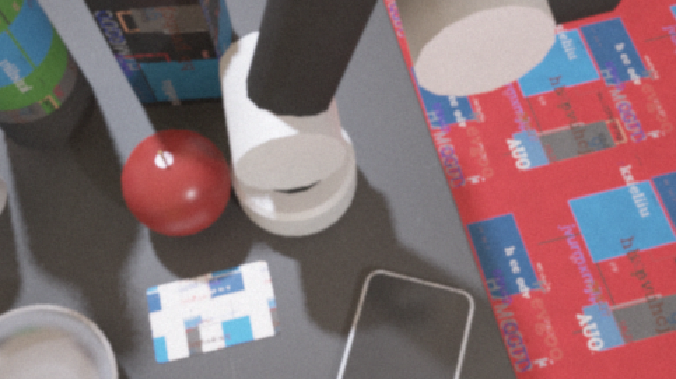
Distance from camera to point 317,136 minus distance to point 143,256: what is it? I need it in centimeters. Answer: -10.7 centimetres
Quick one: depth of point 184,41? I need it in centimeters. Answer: 49.8 centimetres
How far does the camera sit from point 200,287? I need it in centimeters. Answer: 50.3 centimetres
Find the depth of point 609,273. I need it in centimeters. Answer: 136.3 centimetres
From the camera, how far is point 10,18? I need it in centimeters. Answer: 44.9 centimetres
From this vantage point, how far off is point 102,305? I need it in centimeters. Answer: 50.1 centimetres
